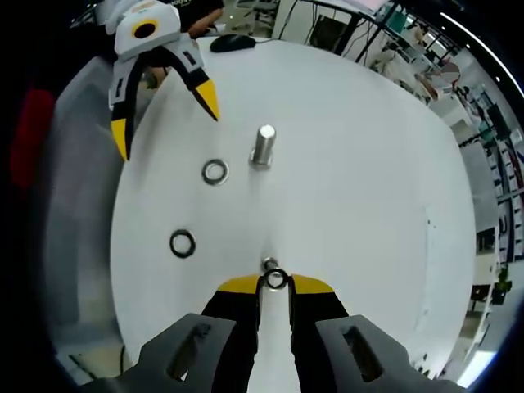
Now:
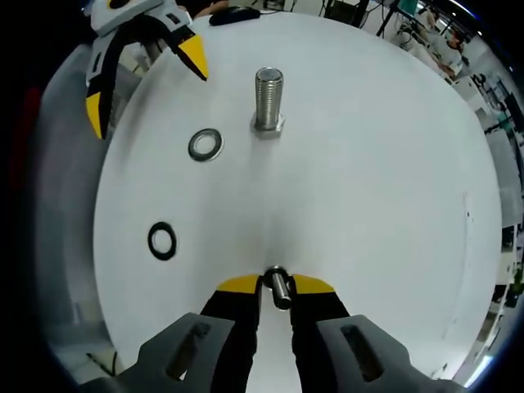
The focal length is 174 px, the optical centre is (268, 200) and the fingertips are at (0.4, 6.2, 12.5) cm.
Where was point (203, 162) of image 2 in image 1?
[213, 186]
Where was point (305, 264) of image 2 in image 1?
[295, 266]
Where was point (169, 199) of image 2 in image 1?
[187, 212]
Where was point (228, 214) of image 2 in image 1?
[233, 225]
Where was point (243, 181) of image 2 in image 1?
[244, 201]
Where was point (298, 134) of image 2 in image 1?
[288, 162]
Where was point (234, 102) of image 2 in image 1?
[236, 138]
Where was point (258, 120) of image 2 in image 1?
[255, 157]
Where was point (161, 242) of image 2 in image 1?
[182, 244]
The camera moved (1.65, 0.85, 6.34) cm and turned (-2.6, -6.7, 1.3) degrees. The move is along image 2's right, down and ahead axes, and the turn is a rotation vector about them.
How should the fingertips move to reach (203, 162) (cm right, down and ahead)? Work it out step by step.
Match in image 1: (213, 186)
Lens distortion: too large to triangulate
Depth by eye ≈ 14.9 cm
Right of the camera ≈ -5.9 cm
Down from the camera ≈ -3.5 cm
Offset = (right, down, depth) - fingertips = (-5.9, -3.5, 14.9) - (0.4, 6.2, 12.5) = (-6.3, -9.7, 2.4) cm
Between the fingers? no
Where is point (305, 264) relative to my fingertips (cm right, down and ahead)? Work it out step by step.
Match in image 1: (295, 266)
Lens distortion: too large to triangulate
Depth by eye ≈ 13.6 cm
Right of the camera ≈ 3.2 cm
Down from the camera ≈ 5.4 cm
Offset = (right, down, depth) - fingertips = (3.2, 5.4, 13.6) - (0.4, 6.2, 12.5) = (2.8, -0.8, 1.1) cm
Between the fingers? maybe
